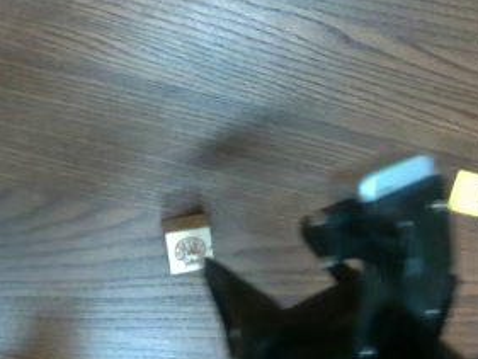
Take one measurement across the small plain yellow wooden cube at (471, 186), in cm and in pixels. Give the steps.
Actual span ≈ 3.2 cm
Edge pixels: (463, 213), (477, 171)
Apparent span = √((477 - 463)² + (213 - 171)²) = 44 px
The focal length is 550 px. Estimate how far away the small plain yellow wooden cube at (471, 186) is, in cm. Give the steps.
Depth = focal length · actual span / apparent span = 550 · 3.2 / 44 = 40.0 cm
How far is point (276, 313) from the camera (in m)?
0.25
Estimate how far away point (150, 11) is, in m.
0.36
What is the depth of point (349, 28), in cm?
39.1
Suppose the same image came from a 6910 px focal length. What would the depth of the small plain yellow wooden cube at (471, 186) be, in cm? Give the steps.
Depth = focal length · actual span / apparent span = 6910 · 3.2 / 44 = 502.5 cm
